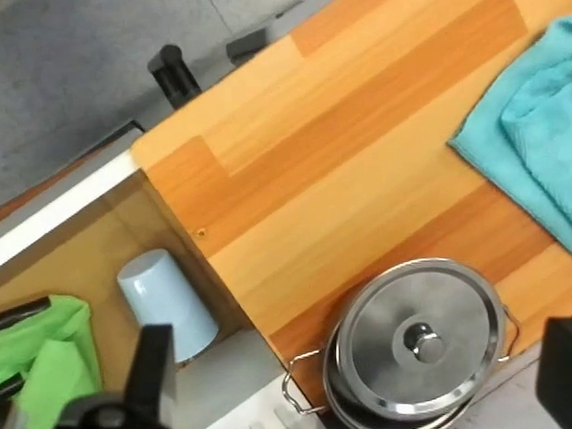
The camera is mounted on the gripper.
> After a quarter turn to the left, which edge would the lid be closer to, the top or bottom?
top
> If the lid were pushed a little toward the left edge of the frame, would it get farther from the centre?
no
